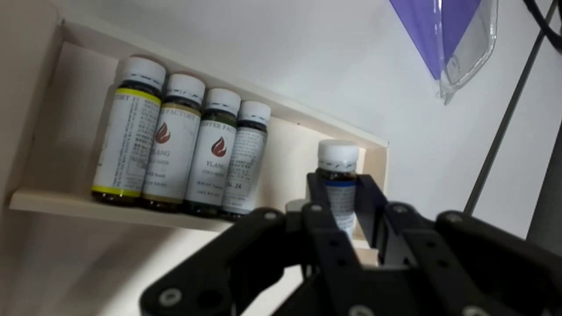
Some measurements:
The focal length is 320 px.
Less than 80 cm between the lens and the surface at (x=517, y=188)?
yes
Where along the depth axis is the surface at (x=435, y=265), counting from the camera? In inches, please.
~3.5 in
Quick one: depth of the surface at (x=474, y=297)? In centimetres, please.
~7.4 cm
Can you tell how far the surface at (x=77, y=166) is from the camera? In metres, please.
~0.176 m
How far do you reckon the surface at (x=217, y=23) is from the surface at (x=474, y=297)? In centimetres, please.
~22.0 cm
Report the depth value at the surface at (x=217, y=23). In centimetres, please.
~22.9 cm
